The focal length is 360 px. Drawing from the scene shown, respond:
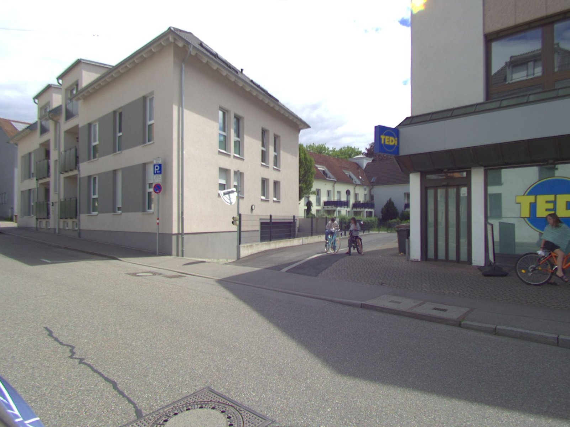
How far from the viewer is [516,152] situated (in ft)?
26.3

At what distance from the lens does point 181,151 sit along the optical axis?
14245 millimetres

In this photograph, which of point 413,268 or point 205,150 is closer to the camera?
point 413,268

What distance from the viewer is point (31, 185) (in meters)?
28.1

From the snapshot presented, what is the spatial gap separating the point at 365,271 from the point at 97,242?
1528 cm

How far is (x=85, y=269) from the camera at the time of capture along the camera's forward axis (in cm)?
1054

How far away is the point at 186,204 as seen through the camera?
14660mm

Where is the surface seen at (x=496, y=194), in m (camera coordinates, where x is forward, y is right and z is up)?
(8.94, 5.33, 0.47)

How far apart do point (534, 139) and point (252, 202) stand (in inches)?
552

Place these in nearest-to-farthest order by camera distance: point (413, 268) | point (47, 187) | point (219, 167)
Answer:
point (413, 268) < point (219, 167) < point (47, 187)

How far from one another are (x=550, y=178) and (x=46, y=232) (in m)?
28.9

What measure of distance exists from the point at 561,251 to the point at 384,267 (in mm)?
3866

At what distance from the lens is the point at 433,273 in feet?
28.2

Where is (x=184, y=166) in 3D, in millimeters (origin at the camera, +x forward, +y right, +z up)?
(14553, -4120, 1884)

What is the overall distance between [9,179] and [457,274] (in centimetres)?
5032

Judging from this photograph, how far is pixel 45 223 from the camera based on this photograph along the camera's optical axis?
2545 centimetres

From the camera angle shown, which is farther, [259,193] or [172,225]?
[259,193]

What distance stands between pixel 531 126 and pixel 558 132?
0.50 m

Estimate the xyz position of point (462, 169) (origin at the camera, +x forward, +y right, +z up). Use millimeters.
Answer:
(9501, 4762, 1150)

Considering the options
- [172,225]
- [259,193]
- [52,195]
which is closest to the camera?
[172,225]

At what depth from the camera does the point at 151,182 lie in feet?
50.6

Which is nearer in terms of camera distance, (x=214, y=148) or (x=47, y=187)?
(x=214, y=148)

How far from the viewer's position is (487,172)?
910 centimetres
